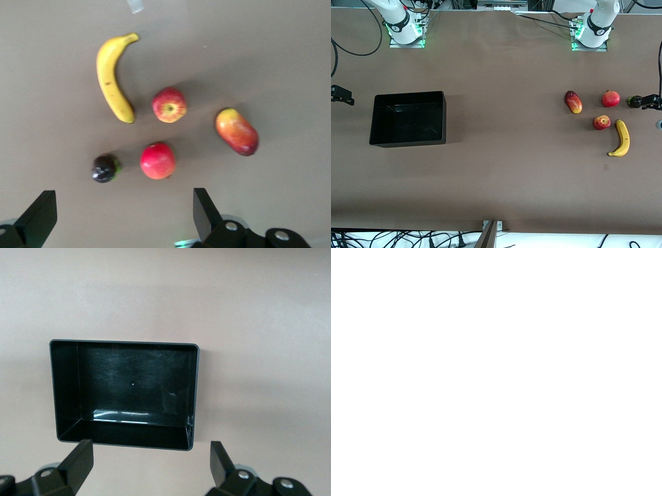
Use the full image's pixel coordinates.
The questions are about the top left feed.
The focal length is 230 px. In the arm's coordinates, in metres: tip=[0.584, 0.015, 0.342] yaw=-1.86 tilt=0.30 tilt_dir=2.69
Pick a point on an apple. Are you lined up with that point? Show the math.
Apple: at (170, 105)
Spot straight below the gripper: (144, 72)
Error right in the picture ≈ 0.052 m
Error up in the picture ≈ -0.050 m
Picture right, in the arm's axes = (cos(yaw), sin(yaw)) = (cos(-1.86), sin(-1.86)) = (-0.285, -0.958)
Picture up, in the arm's axes = (-sin(yaw), cos(yaw)) = (0.958, -0.285)
Move = error right × picture right + error up × picture up = 0.052 × (-0.285, -0.958) + (-0.050) × (0.958, -0.285) = (-0.063, -0.036) m
New position = tip + move = (0.584, 0.015) + (-0.063, -0.036) = (0.521, -0.021) m
Distance to move = √((-0.063)² + (-0.036)²) = 0.073 m
Lined up (within 0.02 m)? 0.073 ≥ 0.02, so no
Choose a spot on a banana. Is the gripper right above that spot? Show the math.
Banana: at (111, 76)
Spot straight below the gripper: (144, 72)
Error right in the picture ≈ -0.065 m
Error up in the picture ≈ 0.000 m
Picture right, in the arm's axes = (cos(yaw), sin(yaw)) = (cos(-1.86), sin(-1.86)) = (-0.285, -0.958)
Picture up, in the arm's axes = (-sin(yaw), cos(yaw)) = (0.958, -0.285)
Move = error right × picture right + error up × picture up = -0.065 × (-0.285, -0.958) + 0.000 × (0.958, -0.285) = (0.019, 0.062) m
New position = tip + move = (0.584, 0.015) + (0.019, 0.062) = (0.603, 0.077) m
Distance to move = √(0.019² + 0.062²) = 0.065 m
Lined up (within 0.02 m)? 0.065 ≥ 0.02, so no
